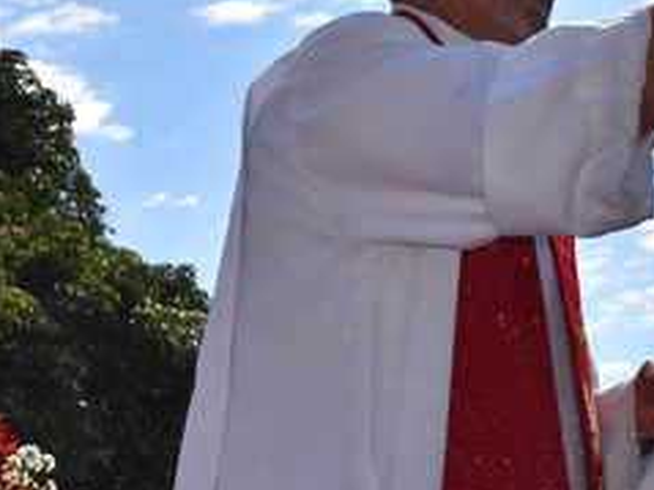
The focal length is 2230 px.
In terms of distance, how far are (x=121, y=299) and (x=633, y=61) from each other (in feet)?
86.0

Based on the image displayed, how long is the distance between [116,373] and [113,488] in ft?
5.57

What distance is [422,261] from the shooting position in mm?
3404

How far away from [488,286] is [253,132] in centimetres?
44

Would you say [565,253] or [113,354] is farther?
[113,354]

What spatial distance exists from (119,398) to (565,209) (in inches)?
974

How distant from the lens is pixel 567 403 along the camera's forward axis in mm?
3615

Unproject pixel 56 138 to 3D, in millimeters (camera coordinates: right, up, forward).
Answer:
(-3945, 1553, 32301)

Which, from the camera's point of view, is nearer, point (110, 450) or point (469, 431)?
point (469, 431)

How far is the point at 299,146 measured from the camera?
131 inches

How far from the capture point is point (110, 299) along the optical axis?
2837 centimetres

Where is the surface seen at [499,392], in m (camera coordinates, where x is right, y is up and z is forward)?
(0.26, -0.23, 3.45)

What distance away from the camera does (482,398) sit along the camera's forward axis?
342 cm

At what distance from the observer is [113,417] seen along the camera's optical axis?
26963 millimetres

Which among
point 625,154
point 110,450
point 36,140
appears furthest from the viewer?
point 36,140

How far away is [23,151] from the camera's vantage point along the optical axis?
31.9 m

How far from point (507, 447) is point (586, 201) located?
604mm

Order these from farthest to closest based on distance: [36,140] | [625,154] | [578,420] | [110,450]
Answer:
[36,140], [110,450], [578,420], [625,154]

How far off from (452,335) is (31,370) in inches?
887

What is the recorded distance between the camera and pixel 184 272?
103 feet

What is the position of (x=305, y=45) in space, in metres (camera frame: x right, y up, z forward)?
(-0.03, 0.31, 3.46)

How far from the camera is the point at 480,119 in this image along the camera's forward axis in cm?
298
